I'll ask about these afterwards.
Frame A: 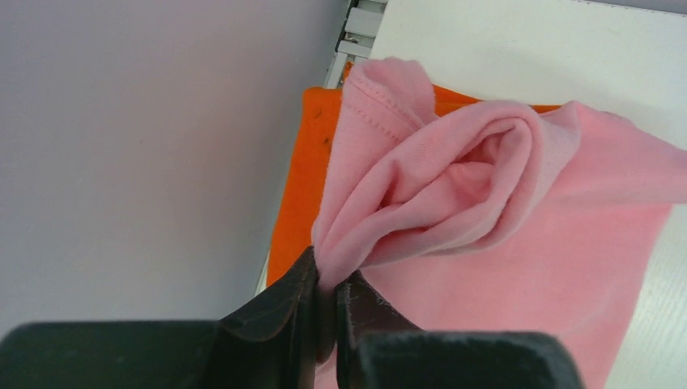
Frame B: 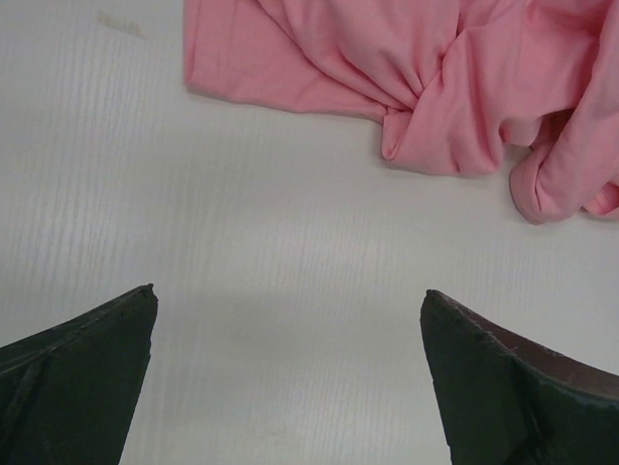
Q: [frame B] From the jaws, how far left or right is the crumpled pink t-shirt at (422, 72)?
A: right 79 mm
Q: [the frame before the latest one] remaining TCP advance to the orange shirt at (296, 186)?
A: 105 mm
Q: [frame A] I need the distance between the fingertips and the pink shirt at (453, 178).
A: 62 mm
